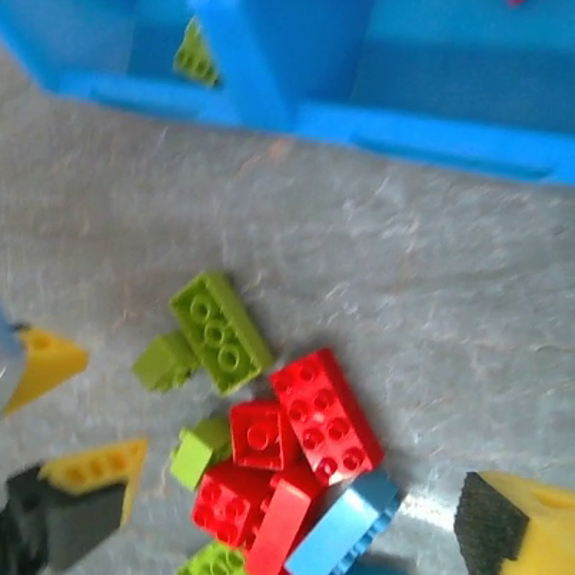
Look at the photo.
> For my lab report, what is the width of the red lego @ (341, 445)? Reply in plain English.
I'd say 35 mm.
> Taking depth into account, what's the distance between the red lego @ (341, 445) and the light blue lego @ (365, 507)? Reply in plain English.
I get 31 mm.
